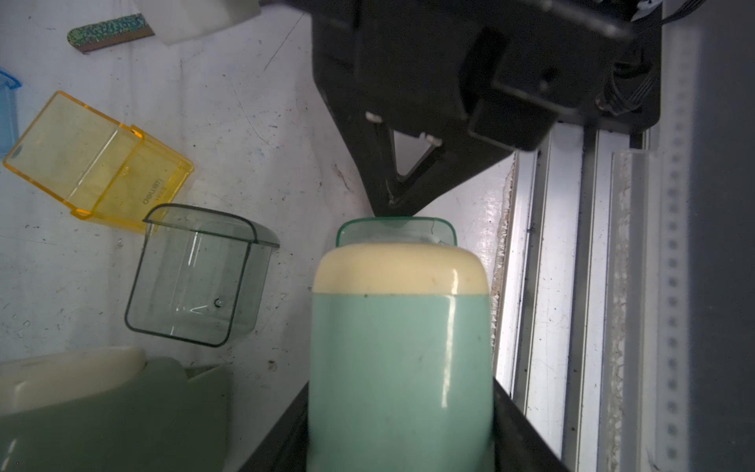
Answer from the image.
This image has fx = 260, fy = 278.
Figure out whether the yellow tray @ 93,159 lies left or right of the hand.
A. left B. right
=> A. left
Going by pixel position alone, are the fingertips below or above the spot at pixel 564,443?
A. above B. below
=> A. above
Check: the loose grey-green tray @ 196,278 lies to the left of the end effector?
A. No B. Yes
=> B. Yes
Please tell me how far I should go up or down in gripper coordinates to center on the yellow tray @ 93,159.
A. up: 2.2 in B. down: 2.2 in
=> A. up: 2.2 in
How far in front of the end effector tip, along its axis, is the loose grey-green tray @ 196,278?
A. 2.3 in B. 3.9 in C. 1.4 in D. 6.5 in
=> A. 2.3 in
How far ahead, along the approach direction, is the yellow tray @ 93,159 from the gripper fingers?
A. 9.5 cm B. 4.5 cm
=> A. 9.5 cm
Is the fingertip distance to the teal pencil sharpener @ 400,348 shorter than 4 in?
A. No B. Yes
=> B. Yes
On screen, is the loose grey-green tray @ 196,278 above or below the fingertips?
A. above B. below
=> A. above
